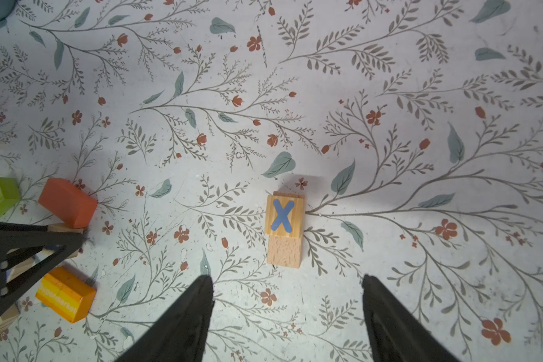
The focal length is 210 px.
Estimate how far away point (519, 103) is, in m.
0.17
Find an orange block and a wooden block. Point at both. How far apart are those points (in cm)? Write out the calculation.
Orange block: pixel (62, 198), depth ≈ 23.3 cm
Wooden block: pixel (284, 218), depth ≈ 17.0 cm
Difference across the image ≈ 24.7 cm
Depth difference = 23.3 - 17.0 = 6.3 cm
Total distance = √(difference across the image² + depth difference²) = √(24.7² + 6.3²) = 25.5 cm
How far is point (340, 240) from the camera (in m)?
0.19
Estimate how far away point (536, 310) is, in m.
0.16
